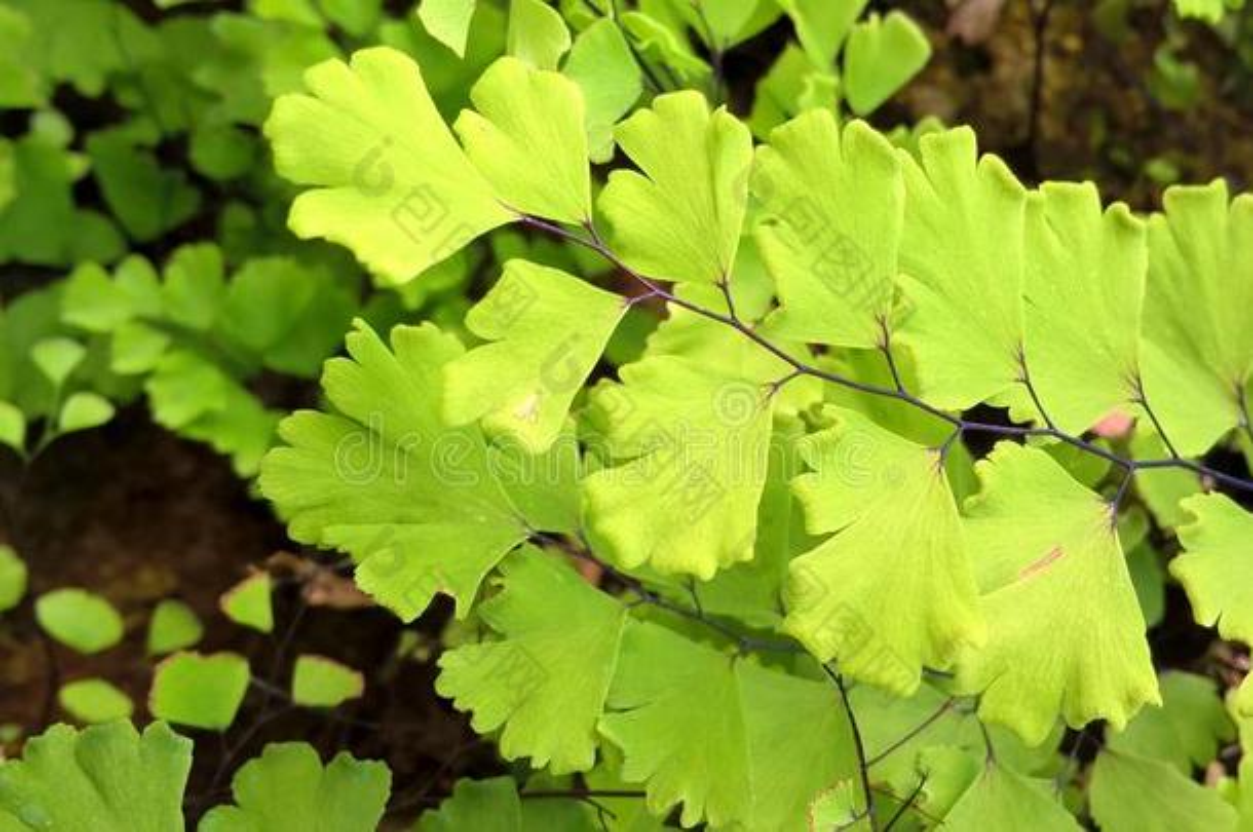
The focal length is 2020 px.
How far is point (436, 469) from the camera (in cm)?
15.3
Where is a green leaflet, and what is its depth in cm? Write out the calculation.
Pixel: (1050, 602)
Endpoints: (1019, 446), (1077, 726)
Size in the image = sqrt((1077 - 1019)^2 + (726 - 446)^2) = 286 px
Actual size ≈ 2.0 cm
Depth = focal length * actual size / size in the image = 2020 * 2.0 / 286 = 14.1 cm
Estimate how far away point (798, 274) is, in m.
0.142
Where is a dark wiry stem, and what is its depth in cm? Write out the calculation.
Pixel: (666, 602)
Endpoints: (533, 533), (800, 652)
Size in the image = sqrt((800 - 533)^2 + (652 - 533)^2) = 292 px
Actual size ≈ 2.3 cm
Depth = focal length * actual size / size in the image = 2020 * 2.3 / 292 = 15.9 cm
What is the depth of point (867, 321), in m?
0.144
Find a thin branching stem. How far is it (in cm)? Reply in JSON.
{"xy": [913, 732], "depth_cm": 16.2}
